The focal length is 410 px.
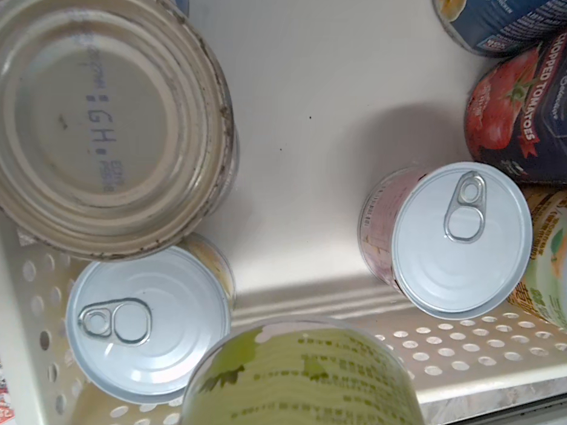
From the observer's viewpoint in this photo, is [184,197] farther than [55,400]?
No

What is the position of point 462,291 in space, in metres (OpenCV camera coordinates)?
(0.093, 0.039, 0.203)

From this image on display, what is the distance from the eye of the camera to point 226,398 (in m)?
0.089

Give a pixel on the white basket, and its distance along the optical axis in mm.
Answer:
[452,381], 188 mm

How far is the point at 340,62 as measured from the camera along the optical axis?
9.77 inches

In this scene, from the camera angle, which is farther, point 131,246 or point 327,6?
point 327,6

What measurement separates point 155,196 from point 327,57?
5.92 inches

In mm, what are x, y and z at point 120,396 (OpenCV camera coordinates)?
(-76, 82, 188)

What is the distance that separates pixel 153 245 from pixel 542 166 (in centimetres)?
18.8

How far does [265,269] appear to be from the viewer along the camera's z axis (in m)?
0.254

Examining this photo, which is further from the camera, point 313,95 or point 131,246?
point 313,95

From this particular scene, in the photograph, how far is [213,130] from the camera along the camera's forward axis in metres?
0.138

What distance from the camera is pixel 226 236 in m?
0.251

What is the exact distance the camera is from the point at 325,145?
0.824ft

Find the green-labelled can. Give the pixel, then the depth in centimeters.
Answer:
(299, 424), 7.7 centimeters

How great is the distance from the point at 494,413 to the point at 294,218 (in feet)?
0.685

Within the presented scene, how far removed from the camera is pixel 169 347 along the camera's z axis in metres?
0.191

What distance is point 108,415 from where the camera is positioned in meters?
0.194

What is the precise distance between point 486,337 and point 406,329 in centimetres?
4.6

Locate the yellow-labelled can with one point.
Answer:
[146,323]
